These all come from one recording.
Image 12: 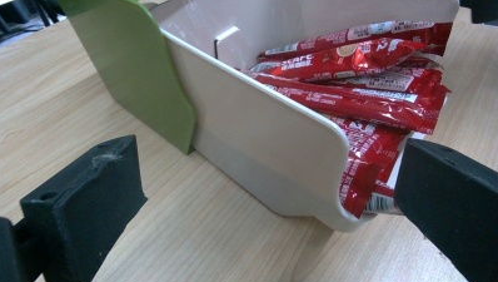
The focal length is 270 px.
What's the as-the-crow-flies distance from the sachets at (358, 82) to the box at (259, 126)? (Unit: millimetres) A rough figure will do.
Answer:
88 mm
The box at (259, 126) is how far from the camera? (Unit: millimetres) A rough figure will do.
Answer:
130 mm
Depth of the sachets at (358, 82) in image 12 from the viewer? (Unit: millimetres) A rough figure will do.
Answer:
179 mm
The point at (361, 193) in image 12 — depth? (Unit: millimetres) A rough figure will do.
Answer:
126 mm
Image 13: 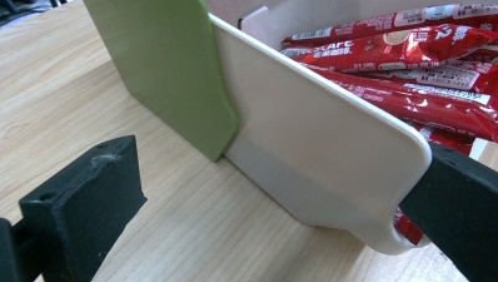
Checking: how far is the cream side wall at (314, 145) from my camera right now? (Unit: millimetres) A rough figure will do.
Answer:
96 mm
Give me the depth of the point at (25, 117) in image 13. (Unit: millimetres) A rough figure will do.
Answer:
238 mm
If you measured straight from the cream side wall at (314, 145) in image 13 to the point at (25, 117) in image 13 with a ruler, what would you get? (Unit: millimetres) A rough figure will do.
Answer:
266 mm
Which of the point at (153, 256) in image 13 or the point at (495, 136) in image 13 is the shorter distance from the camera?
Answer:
the point at (495, 136) in image 13
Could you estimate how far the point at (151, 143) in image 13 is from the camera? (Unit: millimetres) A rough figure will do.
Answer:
216 mm
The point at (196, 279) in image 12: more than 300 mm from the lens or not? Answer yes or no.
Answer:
no
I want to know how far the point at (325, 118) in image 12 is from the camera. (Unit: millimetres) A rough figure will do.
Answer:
99 mm
